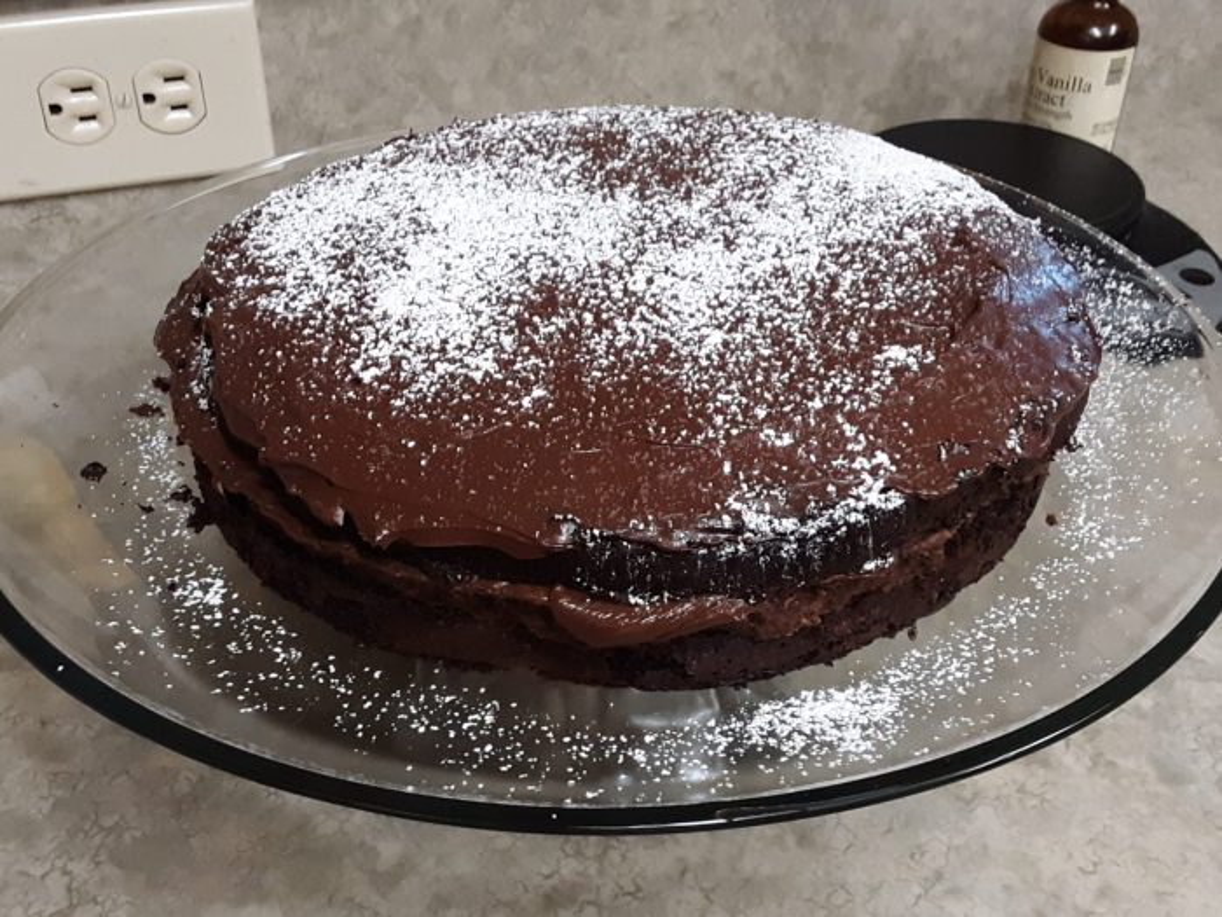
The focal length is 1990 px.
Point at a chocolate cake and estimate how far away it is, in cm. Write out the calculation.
Position in the image: (625, 388)
Edges: (171, 395), (1093, 374)
Size in the image = sqrt((1093 - 171)^2 + (395 - 374)^2) = 922 px
True size: about 27.3 cm
Depth = focal length * true size / size in the image = 1990 * 27.3 / 922 = 58.9 cm
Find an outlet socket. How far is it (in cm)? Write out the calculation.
Position in the image: (75, 105)
Edges: (49, 75), (103, 135)
Size in the image = sqrt((103 - 49)^2 + (135 - 75)^2) = 81 px
True size: about 3.0 cm
Depth = focal length * true size / size in the image = 1990 * 3.0 / 81 = 73.7 cm
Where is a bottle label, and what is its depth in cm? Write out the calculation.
Position in the image: (1077, 91)
Edges: (1029, 82), (1123, 98)
Size in the image = sqrt((1123 - 1029)^2 + (98 - 82)^2) = 95 px
True size: about 4.1 cm
Depth = focal length * true size / size in the image = 1990 * 4.1 / 95 = 85.9 cm
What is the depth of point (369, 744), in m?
0.556
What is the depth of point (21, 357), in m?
0.680
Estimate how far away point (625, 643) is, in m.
0.554
